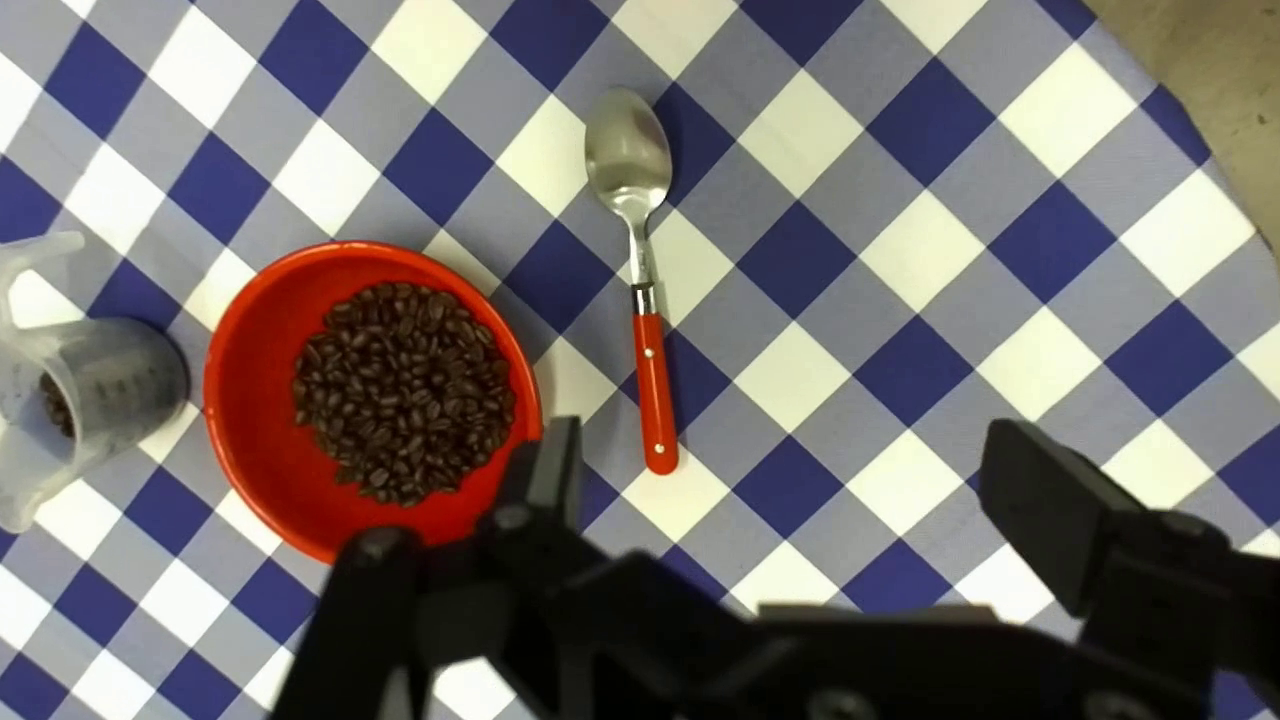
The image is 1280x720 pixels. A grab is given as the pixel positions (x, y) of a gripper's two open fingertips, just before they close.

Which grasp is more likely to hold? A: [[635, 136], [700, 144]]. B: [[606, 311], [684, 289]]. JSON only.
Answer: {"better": "B", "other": "finger_hits_object"}

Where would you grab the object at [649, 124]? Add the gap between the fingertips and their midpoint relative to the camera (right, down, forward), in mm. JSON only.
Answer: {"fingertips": [[589, 291], [699, 276]], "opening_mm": 56, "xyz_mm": [2, -38, 368]}

